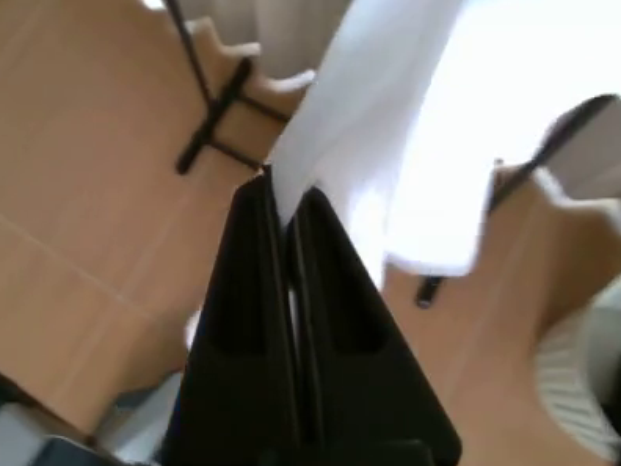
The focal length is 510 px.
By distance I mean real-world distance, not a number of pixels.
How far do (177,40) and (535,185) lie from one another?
112.7 centimetres

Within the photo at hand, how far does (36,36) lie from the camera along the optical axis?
1588 millimetres

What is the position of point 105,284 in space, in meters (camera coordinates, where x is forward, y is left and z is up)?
(1.373, 0.573, -0.146)

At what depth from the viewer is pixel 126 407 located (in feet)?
3.553

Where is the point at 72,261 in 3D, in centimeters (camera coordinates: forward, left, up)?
(139.0, 68.1, -8.2)

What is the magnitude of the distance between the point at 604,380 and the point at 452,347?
1.089 feet

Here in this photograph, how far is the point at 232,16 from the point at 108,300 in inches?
33.67

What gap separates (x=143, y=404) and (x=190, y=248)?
1.512 ft

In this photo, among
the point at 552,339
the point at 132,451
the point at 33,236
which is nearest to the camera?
the point at 132,451

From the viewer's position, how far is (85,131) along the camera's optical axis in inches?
58.79

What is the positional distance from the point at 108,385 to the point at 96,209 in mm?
498

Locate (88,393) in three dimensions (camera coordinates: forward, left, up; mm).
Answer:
(1299, 589, -426)

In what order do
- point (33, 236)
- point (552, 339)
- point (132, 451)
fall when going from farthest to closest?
point (33, 236)
point (552, 339)
point (132, 451)

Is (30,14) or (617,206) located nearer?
(617,206)

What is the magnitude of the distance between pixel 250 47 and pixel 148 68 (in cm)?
33.6

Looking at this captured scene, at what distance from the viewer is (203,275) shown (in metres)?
1.379

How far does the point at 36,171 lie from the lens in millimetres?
1460

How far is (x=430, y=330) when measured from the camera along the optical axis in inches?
52.75

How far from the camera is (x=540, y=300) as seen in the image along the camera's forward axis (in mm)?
1356

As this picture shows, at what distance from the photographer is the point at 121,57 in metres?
1.559

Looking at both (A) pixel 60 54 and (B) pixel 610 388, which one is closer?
(B) pixel 610 388

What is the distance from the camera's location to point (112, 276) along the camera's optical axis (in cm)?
137.8

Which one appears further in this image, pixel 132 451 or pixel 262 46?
pixel 262 46
